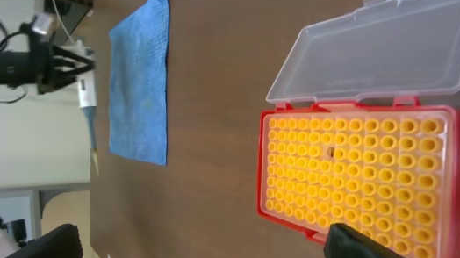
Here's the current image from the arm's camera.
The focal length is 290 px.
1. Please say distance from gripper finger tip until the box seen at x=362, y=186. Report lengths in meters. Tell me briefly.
Around 0.113m, I'd say.
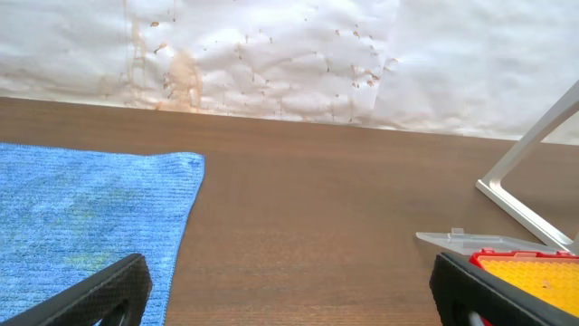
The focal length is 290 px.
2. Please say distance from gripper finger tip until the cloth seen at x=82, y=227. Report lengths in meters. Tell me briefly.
Around 0.297m, I'd say.
